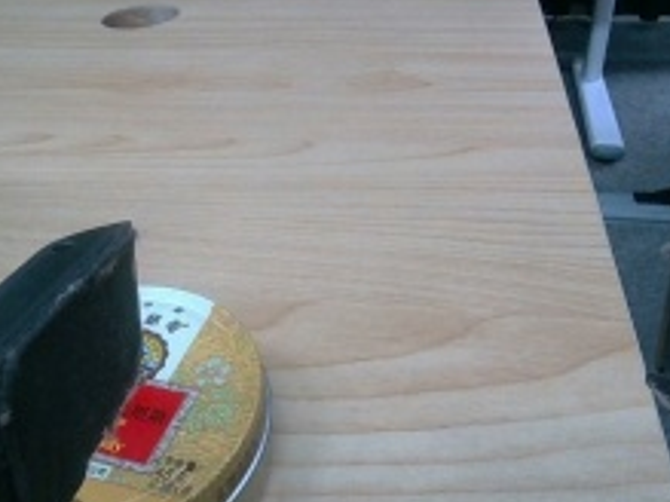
Seen from the camera, the tin at 157,475 lies at a depth of 12.6 cm.
Seen from the camera, the spot at 383,445 lies at a depth of 15.7 cm.
Looking at the spot at 32,332 and the spot at 497,218, the camera sits closer to the spot at 32,332.
